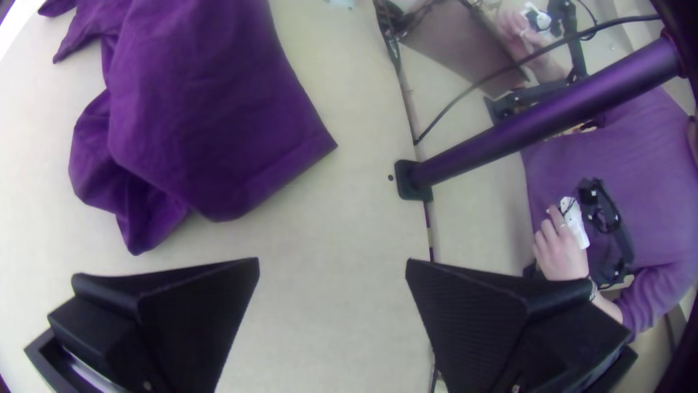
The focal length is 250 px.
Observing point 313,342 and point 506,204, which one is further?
point 506,204

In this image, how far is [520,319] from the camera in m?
0.04

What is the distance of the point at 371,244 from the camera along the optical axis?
239 millimetres

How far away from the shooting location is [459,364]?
6.2 centimetres

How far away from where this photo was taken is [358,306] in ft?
0.72

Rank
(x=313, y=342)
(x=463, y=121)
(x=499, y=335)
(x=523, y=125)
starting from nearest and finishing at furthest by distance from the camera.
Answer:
(x=499, y=335), (x=523, y=125), (x=313, y=342), (x=463, y=121)

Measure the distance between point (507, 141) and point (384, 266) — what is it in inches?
6.39

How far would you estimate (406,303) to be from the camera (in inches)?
9.45

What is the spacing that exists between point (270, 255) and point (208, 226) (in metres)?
0.06

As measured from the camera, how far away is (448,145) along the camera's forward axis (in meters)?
0.33

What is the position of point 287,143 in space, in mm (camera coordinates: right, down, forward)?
(-40, -53, 223)

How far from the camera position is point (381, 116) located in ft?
0.93

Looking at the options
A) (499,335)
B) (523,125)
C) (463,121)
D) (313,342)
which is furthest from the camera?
(463,121)

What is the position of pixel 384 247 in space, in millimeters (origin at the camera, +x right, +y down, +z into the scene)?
(53, 46, 244)

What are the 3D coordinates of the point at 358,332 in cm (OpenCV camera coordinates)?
(2.6, 12.3, 21.2)

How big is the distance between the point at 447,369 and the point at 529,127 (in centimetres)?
17.5

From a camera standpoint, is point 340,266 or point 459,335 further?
point 340,266

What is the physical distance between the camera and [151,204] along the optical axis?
160 mm

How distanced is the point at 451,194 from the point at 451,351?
0.28m

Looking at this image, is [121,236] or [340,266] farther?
[340,266]

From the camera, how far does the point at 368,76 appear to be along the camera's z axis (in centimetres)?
29.4

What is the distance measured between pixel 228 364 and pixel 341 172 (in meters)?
0.20

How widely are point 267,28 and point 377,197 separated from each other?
22.9 cm
